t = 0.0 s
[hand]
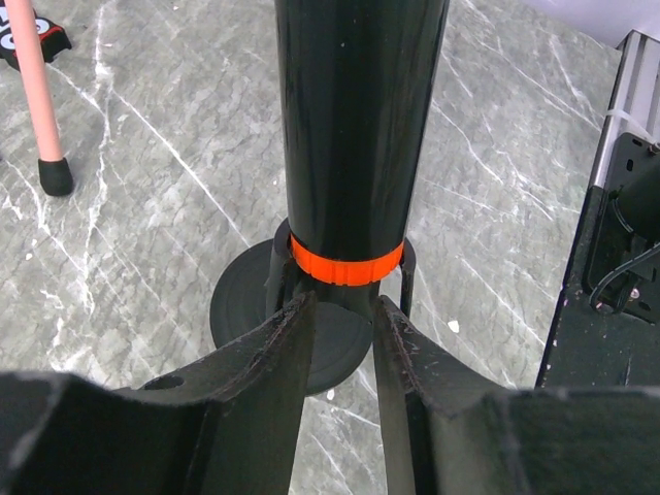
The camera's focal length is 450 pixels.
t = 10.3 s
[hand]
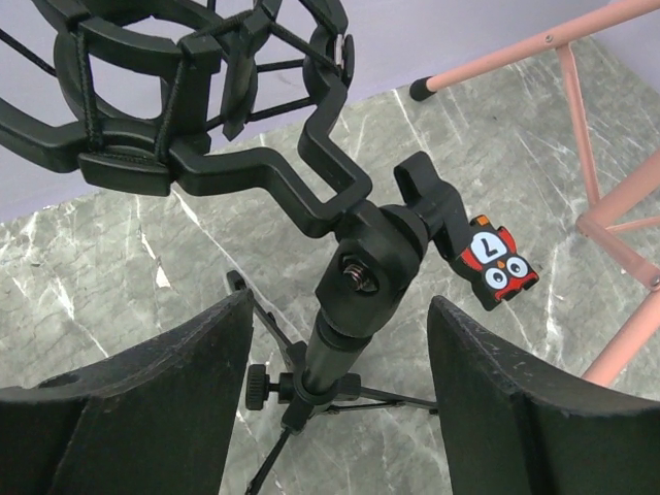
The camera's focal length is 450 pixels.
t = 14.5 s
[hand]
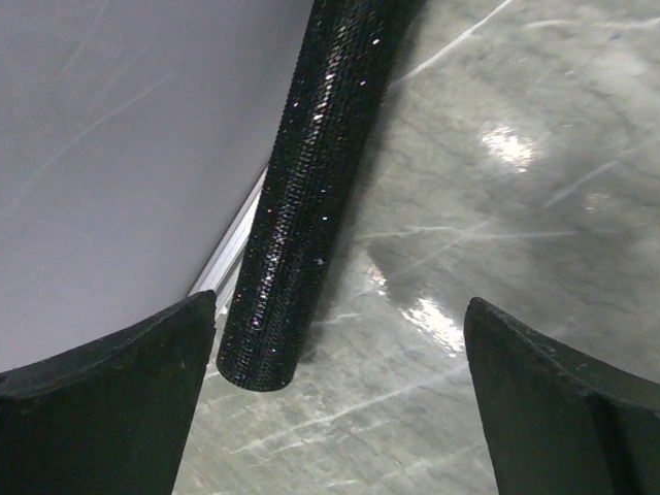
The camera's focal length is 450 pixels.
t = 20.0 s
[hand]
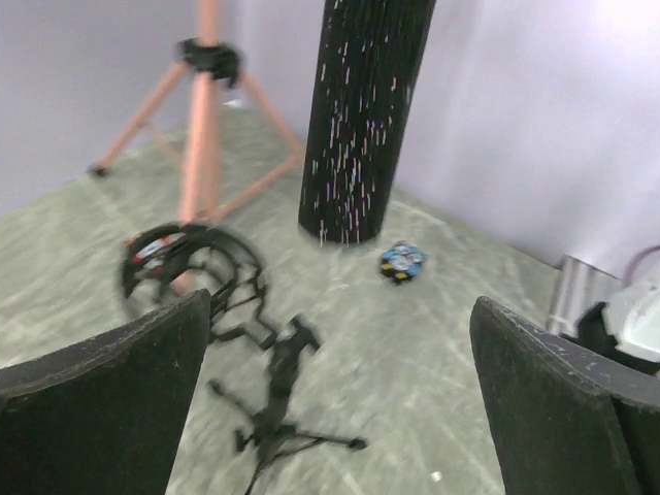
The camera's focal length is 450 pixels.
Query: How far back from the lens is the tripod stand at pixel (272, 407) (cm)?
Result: About 34.3 cm.
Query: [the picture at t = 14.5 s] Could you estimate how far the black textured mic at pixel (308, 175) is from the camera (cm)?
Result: About 18.2 cm.
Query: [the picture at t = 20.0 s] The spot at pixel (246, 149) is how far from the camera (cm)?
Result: About 80.6 cm.
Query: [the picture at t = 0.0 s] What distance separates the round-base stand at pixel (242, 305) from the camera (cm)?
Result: About 30.7 cm.
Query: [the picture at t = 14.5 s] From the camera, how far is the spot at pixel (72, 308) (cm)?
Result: About 22.2 cm.
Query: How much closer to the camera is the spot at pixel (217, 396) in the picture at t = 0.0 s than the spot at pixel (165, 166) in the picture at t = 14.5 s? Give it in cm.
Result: 13.5 cm.
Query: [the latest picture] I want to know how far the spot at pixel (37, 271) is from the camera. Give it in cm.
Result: About 55.7 cm.
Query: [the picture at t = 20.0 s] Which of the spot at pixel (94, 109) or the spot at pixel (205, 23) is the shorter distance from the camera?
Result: The spot at pixel (205, 23).
